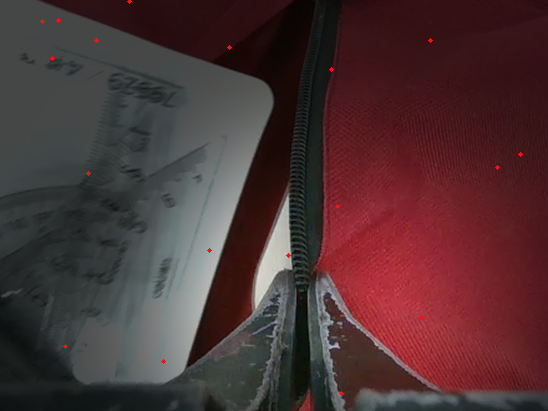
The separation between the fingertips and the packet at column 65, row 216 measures 66 mm.
